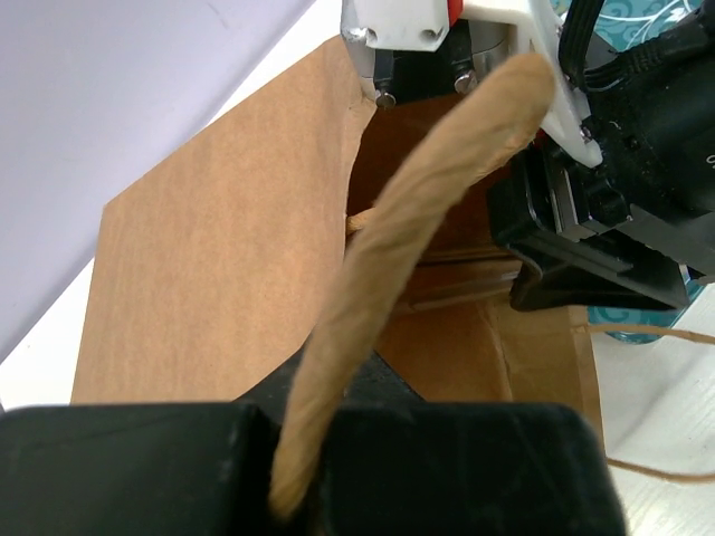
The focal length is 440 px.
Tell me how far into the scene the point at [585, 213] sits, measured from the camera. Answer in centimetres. 11 cm
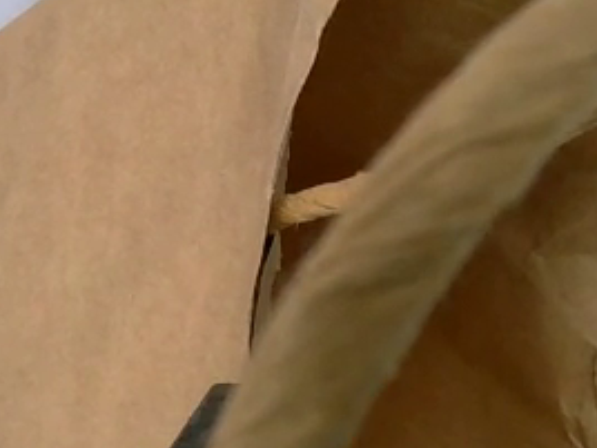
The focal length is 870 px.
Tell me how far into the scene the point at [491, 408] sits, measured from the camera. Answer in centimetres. 26 cm
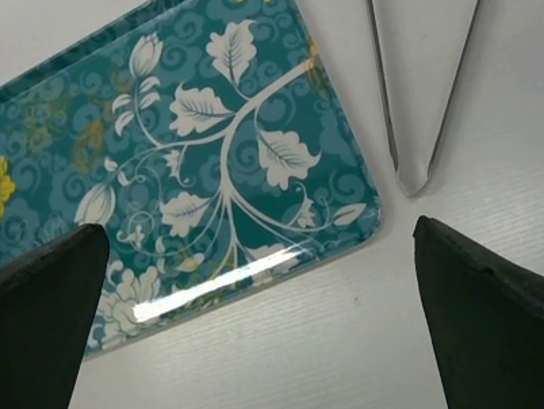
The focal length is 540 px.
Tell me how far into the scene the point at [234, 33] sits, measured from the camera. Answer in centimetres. 44 cm
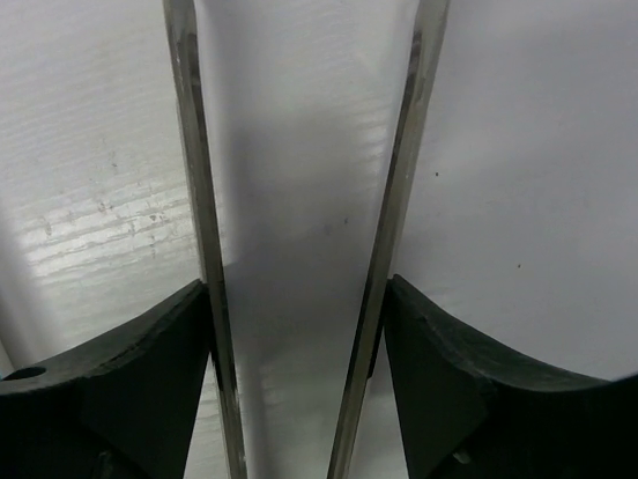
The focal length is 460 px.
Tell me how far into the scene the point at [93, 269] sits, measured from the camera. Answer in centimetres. 15 cm
